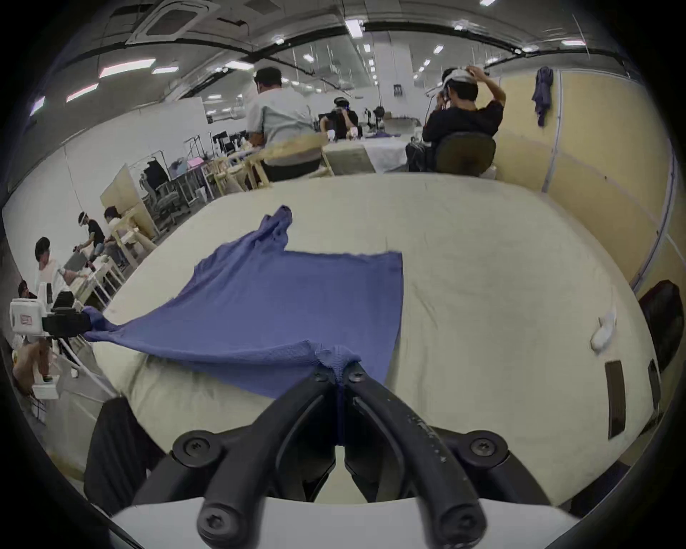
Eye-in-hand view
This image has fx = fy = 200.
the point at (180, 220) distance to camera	2.646 m
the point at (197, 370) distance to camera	0.269 m
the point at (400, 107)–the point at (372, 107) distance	0.793 m
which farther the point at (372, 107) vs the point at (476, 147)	the point at (372, 107)
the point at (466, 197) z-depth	0.609 m
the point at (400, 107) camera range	4.329 m
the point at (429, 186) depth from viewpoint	0.704 m
